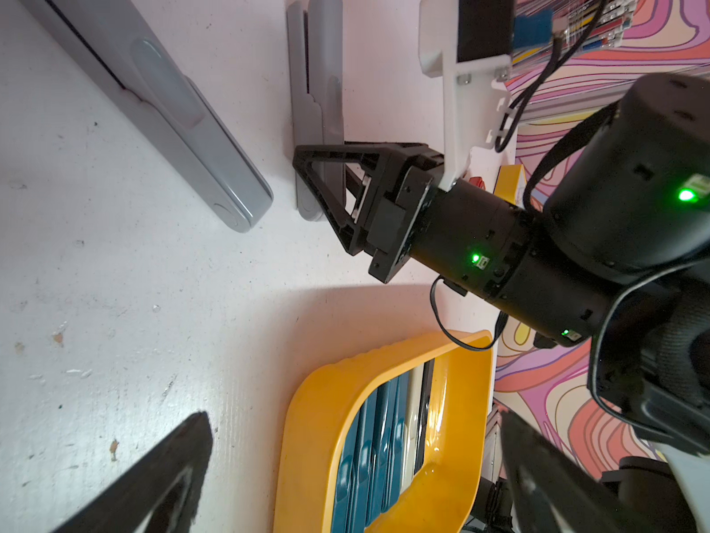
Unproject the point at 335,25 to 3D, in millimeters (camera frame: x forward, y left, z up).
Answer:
(206, 14, 158)

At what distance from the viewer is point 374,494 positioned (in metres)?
0.29

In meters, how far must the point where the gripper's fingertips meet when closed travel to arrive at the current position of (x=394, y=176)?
0.13

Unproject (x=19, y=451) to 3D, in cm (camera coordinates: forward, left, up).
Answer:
(12.8, 14.6, -7.5)

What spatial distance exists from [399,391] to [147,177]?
274 mm

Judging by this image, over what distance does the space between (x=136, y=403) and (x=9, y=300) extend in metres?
0.07

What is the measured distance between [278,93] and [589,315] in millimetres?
233

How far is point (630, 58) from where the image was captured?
22.53 inches

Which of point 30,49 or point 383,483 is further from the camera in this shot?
point 383,483

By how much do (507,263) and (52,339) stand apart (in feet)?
0.75

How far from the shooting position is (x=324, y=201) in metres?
0.21

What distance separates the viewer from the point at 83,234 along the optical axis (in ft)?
0.45

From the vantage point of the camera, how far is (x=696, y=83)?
12.2 centimetres

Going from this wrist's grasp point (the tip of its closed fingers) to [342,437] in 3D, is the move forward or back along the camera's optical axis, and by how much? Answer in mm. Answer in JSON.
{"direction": "forward", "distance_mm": 88}

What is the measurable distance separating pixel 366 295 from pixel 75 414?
22.7 cm

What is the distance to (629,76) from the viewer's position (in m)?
0.62

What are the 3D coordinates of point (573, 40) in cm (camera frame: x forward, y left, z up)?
(35.6, -26.1, 25.4)

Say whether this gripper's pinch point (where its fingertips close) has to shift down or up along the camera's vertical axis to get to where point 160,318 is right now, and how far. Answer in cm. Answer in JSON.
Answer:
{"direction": "up", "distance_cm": 2.2}

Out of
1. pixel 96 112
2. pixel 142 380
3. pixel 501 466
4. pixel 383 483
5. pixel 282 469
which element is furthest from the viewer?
pixel 501 466

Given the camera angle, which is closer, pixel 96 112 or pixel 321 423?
pixel 96 112

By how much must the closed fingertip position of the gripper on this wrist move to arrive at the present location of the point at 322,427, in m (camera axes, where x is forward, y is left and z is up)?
(0.099, 0.020, -0.049)

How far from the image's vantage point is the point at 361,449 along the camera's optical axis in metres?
0.27

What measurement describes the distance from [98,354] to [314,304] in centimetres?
14.3

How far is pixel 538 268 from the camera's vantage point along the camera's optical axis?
16.5cm

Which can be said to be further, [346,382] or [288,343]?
[288,343]

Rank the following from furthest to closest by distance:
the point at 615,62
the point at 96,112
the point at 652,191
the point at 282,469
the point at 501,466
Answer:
the point at 501,466 → the point at 615,62 → the point at 282,469 → the point at 96,112 → the point at 652,191

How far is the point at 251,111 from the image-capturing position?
196 millimetres
